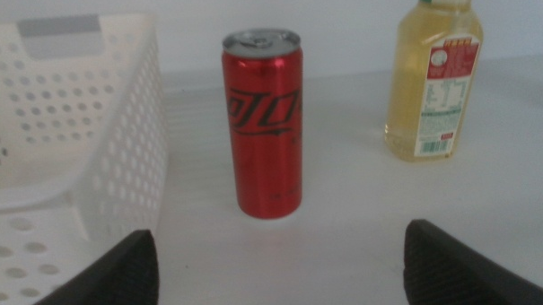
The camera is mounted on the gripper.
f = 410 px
closer one (the dustbin near (118, 151), the spot at pixel (20, 211)): The spot at pixel (20, 211)
measured depth of the spot at pixel (177, 161): 17 inches
est. distance the dustbin near (118, 151) to the spot at pixel (177, 161): 8 inches
camera proximity the spot at pixel (301, 75) vs the spot at pixel (436, 8): The spot at pixel (301, 75)
